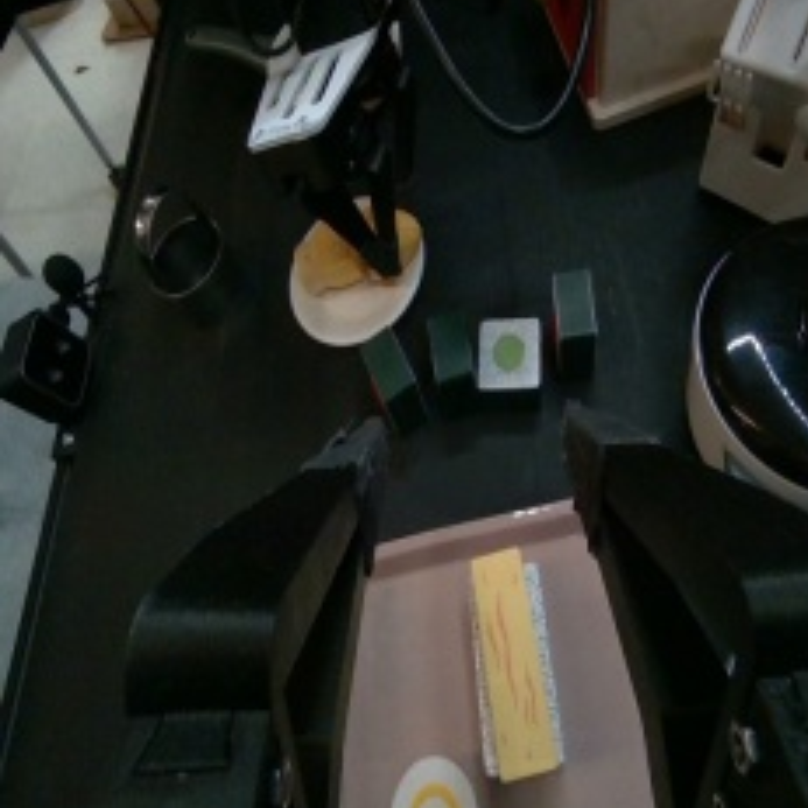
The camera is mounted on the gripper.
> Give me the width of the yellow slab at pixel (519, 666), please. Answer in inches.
Approximately 1.3 inches.
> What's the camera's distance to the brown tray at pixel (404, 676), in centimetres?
It's about 28.6 centimetres away.
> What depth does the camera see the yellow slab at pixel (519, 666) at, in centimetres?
The yellow slab at pixel (519, 666) sits about 24.6 centimetres away.
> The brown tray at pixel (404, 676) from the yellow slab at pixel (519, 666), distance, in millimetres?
Just about 71 millimetres.
